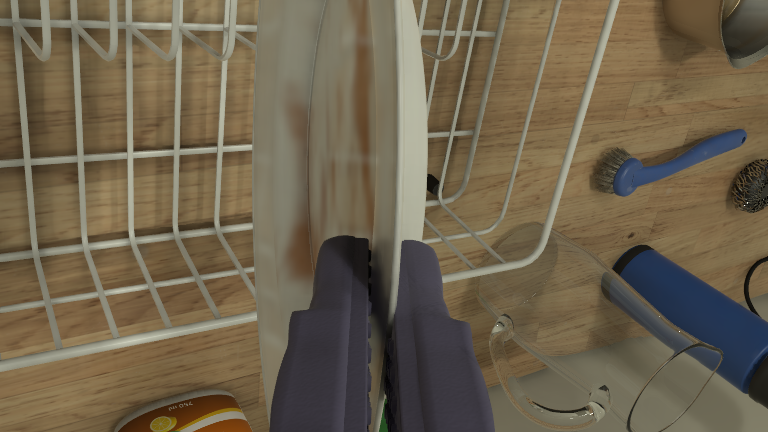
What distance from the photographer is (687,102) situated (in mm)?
773

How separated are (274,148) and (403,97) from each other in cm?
21.1

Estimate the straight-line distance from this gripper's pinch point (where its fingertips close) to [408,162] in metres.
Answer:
0.027

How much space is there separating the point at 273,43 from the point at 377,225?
19.0 cm

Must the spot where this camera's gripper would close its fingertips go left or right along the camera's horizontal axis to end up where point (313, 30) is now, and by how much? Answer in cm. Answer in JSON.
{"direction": "left", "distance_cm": 2.8}

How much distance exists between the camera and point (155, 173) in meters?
0.495

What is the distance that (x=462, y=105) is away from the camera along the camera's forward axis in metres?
0.610

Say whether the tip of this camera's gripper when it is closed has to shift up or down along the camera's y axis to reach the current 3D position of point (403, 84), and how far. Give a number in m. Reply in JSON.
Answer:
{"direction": "up", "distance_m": 0.037}

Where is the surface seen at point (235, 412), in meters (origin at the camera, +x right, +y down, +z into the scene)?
(-0.126, 0.166, 0.595)

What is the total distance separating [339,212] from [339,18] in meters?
0.071

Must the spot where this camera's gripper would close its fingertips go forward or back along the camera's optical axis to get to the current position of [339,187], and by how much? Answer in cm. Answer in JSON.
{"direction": "forward", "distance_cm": 8.9}

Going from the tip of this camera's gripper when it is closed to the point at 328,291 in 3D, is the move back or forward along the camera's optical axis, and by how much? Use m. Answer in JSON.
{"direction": "back", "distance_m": 0.031}

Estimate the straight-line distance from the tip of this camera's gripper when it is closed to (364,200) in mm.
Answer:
58

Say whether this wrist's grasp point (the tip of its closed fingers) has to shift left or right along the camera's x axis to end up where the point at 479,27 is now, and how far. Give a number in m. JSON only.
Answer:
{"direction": "right", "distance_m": 0.081}

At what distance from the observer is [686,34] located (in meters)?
0.683

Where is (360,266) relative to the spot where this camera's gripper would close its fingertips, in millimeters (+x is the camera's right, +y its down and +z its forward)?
(-3, -2, -19)

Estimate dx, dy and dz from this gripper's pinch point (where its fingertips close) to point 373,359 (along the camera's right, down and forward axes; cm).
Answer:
(0.0, 1.7, -1.9)

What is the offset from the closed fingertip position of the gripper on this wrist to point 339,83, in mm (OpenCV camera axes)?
(-14, -61, 89)

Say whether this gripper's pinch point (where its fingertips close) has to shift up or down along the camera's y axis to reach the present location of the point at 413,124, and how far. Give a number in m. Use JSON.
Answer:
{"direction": "up", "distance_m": 0.035}

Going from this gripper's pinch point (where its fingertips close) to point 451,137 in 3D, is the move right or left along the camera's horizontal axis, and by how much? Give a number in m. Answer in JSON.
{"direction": "right", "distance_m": 0.058}
